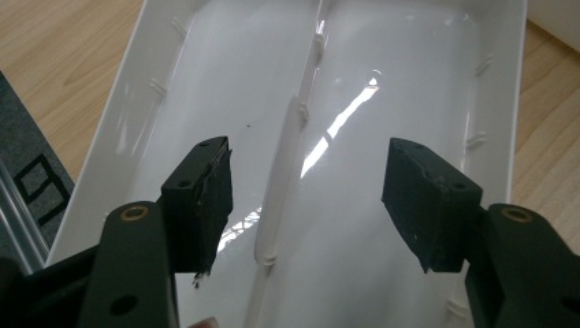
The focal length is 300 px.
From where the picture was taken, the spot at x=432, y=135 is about 14.5 cm away.
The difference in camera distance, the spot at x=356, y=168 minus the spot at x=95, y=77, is -3.4 cm.
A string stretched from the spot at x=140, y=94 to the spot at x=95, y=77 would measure 5.3 cm.
